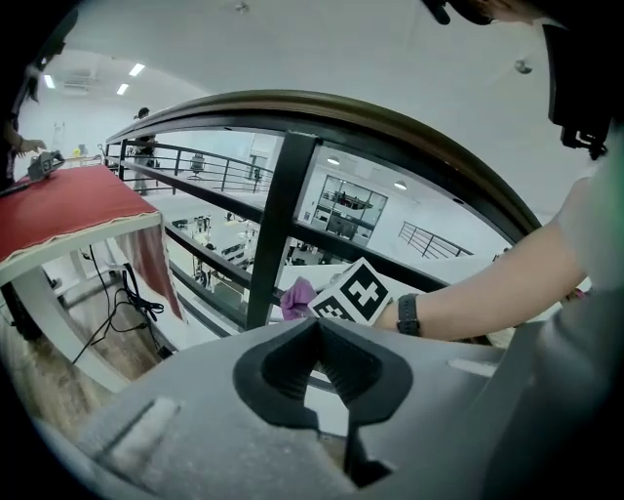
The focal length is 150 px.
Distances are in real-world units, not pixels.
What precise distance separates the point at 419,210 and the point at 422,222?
0.871m

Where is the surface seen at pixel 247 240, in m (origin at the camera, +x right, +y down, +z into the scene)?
(-2.459, -0.240, 5.189)

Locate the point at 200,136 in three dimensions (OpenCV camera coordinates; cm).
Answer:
(-519.0, -510.2, 478.7)

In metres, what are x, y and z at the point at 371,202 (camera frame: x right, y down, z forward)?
(3.058, -2.330, 7.221)

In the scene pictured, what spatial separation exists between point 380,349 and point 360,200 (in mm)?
8051

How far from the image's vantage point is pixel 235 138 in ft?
14.846

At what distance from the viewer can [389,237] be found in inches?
281.90

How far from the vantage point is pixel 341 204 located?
7.640 metres

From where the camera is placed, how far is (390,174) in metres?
6.052

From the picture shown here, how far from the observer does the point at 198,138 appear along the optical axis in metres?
4.833

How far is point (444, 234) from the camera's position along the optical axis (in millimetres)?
3725

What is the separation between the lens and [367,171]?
5146mm

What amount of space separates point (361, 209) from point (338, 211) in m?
1.201

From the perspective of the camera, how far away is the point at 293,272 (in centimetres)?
213.4

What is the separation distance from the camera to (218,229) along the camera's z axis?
3.646 m
